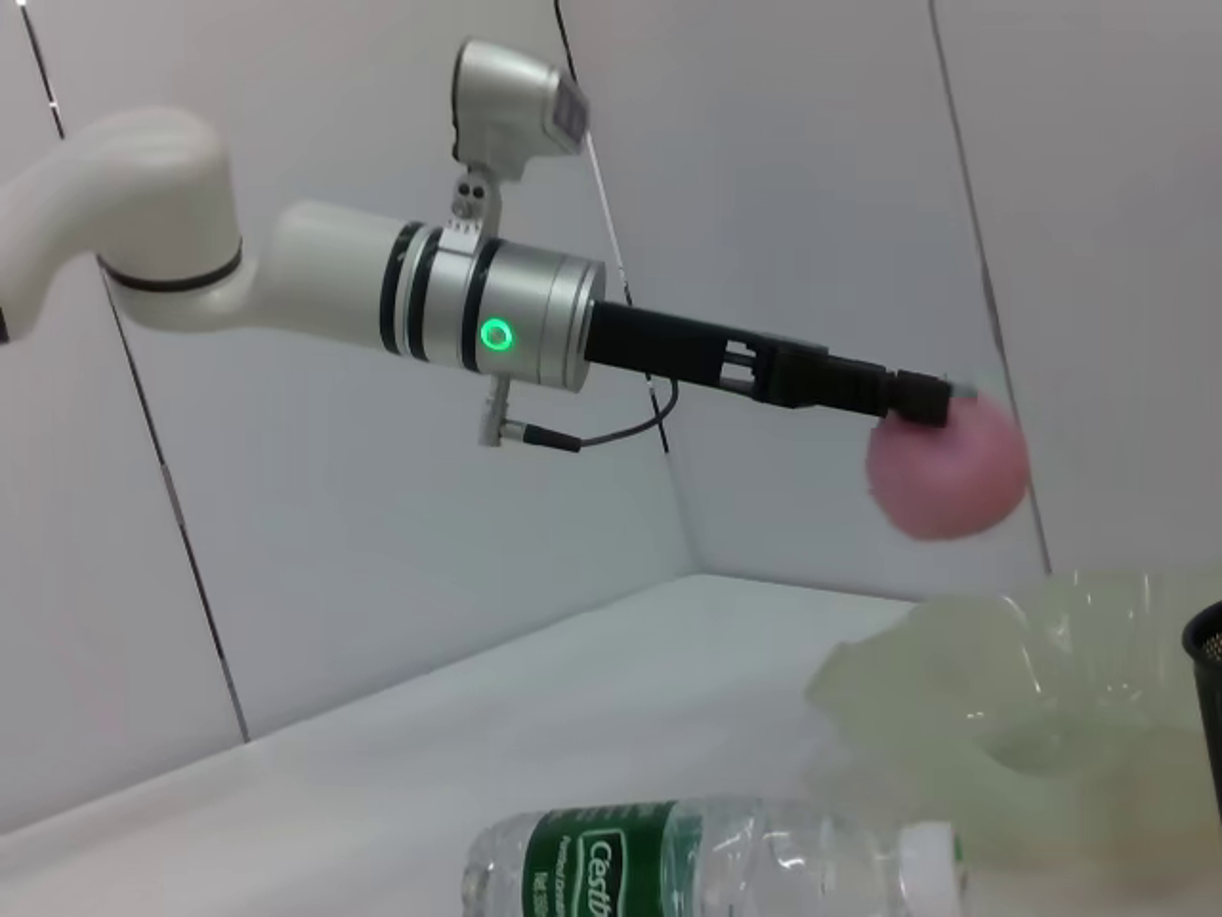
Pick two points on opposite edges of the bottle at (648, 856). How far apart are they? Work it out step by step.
Real size ≈ 18.0 cm
Edge pixels: (470, 856), (961, 856)
Size in pixels = 961 - 470 = 491 px
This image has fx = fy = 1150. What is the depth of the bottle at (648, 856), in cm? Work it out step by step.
Distance from the camera = focal length * real size / size in pixels = 1150 * 18.0 / 491 = 42.2 cm
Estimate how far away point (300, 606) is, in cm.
90.3
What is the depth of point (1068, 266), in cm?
62.4
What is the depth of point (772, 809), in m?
0.413
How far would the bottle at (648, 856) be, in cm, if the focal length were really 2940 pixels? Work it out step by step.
Distance from the camera = focal length * real size / size in pixels = 2940 * 18.0 / 491 = 107.8 cm
